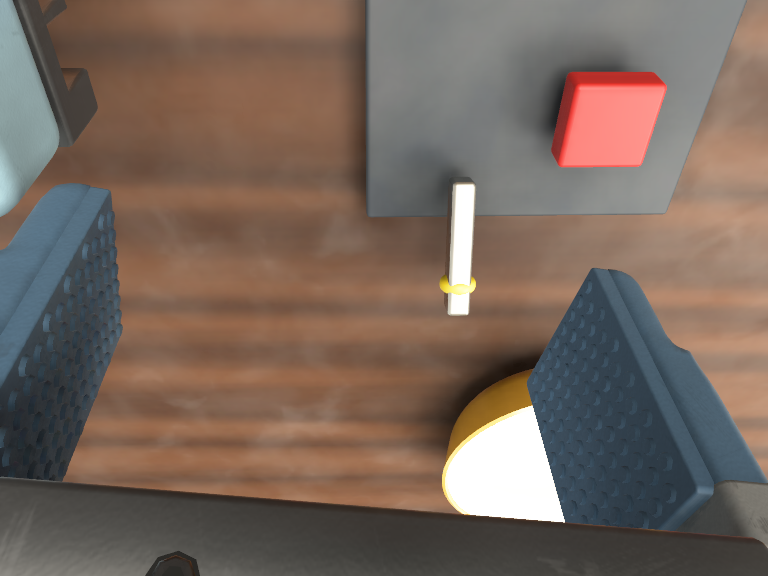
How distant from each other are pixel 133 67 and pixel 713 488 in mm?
240

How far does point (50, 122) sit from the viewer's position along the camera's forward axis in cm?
13.0

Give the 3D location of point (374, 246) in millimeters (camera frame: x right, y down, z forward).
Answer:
(-5, -21, 302)

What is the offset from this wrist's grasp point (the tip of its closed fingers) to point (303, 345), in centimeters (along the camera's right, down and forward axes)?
(-3.8, 3.0, 21.5)

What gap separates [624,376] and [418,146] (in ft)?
0.550

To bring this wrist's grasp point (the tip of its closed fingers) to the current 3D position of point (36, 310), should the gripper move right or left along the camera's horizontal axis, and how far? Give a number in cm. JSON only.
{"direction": "left", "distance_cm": 4.2}

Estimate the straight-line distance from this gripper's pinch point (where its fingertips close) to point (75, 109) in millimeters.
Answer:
79

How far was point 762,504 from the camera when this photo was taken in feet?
0.283

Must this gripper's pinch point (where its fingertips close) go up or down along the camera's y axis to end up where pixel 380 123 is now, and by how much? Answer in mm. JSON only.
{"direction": "up", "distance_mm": 69}

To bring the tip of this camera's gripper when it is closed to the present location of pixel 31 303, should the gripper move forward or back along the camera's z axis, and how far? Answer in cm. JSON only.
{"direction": "back", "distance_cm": 4.5}

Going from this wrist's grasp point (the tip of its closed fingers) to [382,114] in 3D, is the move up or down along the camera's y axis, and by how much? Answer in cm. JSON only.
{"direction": "up", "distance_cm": 7.2}

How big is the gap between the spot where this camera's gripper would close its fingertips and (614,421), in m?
0.057

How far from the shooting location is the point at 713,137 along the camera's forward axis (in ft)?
0.887

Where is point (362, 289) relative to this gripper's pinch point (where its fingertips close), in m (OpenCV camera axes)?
(-0.004, -0.002, 0.189)

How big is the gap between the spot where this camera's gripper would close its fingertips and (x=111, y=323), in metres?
0.048

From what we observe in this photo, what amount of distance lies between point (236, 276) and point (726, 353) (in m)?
0.289

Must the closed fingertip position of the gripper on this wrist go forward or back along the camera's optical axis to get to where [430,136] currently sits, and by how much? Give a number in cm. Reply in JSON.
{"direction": "forward", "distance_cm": 12.2}

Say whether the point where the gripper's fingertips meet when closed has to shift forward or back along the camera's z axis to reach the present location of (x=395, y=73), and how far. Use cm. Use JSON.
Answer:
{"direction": "forward", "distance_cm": 10.4}

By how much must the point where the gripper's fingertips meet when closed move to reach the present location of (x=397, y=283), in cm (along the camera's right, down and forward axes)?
(1.4, -0.5, 18.8)

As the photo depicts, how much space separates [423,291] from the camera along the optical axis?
0.323 meters
